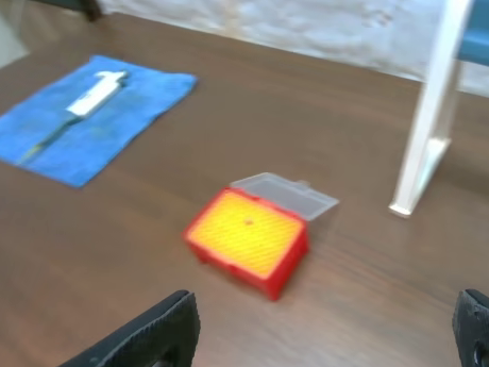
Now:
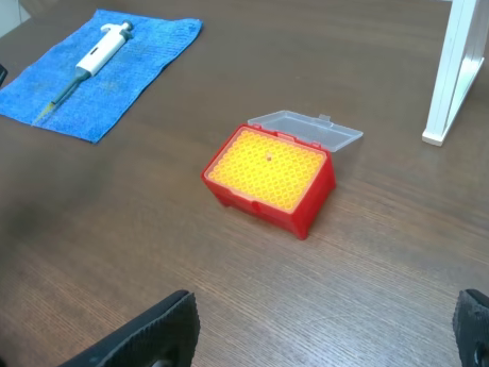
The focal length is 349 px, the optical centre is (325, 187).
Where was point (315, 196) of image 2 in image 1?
[289, 262]
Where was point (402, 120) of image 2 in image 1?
[374, 191]
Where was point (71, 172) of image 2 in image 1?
[51, 217]
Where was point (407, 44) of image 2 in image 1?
[383, 118]
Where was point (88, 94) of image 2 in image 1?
[76, 138]
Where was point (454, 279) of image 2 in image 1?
[412, 349]
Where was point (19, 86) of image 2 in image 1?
[6, 123]
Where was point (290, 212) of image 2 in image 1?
[265, 277]
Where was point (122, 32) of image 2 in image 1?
[119, 80]
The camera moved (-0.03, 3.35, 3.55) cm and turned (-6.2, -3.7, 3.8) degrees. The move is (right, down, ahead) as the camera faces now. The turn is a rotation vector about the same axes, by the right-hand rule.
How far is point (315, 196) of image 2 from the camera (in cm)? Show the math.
Same point in image 1: (289, 262)
Lens distortion: small
With the camera's turn undone = (289, 262) rotated by (6.2, 3.7, -3.8) degrees = (316, 224)
Shift in y = 224 - 196 = 28 px
Pixels from centre = 224 - 187 = 37 px
Depth = (focal length · move down - pixels from centre · move ahead) / shift = (349 · 3.35 - 37 · 3.55) / 28 = (1169.15 - 131.35) / 28 = 1037.8 / 28 = 37.1 cm
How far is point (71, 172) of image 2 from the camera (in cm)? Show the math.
Same point in image 1: (51, 217)
Lens distortion: small
With the camera's turn undone = (51, 217) rotated by (6.2, 3.7, -3.8) degrees = (88, 195)
Shift in y = 195 - 172 = 23 px
Pixels from centre = 195 - 187 = 8 px
Depth = (focal length · move down - pixels from centre · move ahead) / shift = (349 · 3.35 - 8 · 3.55) / 23 = (1169.15 - 28.4) / 23 = 1140.75 / 23 = 49.6 cm
